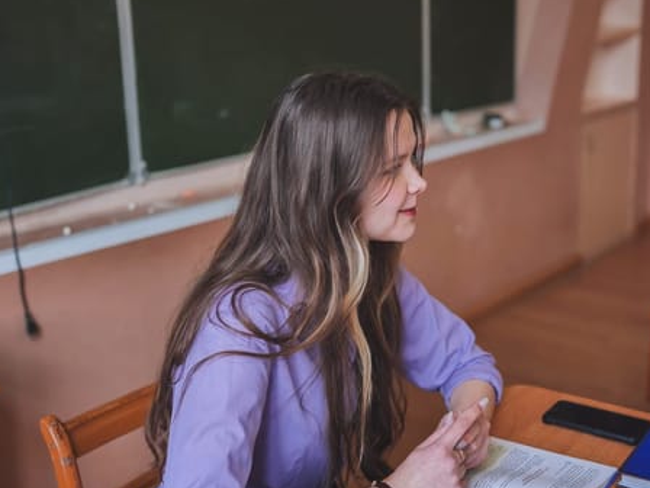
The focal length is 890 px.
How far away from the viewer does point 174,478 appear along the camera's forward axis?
3.62ft

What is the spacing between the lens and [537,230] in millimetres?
4424

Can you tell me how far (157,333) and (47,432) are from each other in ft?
4.15

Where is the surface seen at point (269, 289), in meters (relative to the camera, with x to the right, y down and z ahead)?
(-0.08, 0.06, 1.23)

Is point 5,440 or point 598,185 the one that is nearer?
point 5,440

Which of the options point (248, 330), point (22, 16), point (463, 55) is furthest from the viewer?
point (463, 55)

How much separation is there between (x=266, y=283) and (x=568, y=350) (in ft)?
8.80

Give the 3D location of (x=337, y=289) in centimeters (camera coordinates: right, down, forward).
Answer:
(2, 6, 124)

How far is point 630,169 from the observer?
206 inches

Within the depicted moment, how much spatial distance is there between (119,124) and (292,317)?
1270mm

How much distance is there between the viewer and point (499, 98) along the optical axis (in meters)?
4.04

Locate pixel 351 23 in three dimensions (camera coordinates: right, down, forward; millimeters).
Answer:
(93, -758, 3056)

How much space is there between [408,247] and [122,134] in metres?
1.46

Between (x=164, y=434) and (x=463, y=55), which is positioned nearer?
(x=164, y=434)

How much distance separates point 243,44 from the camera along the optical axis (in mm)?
2635

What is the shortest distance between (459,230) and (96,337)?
1892 millimetres

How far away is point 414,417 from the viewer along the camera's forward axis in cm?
307

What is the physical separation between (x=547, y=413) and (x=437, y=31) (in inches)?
93.0

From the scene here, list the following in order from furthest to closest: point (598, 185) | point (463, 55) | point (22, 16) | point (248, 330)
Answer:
1. point (598, 185)
2. point (463, 55)
3. point (22, 16)
4. point (248, 330)

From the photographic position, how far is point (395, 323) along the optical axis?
1510mm

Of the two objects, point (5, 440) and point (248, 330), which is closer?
point (248, 330)

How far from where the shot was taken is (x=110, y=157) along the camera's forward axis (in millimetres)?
2333

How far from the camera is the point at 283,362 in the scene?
125 centimetres
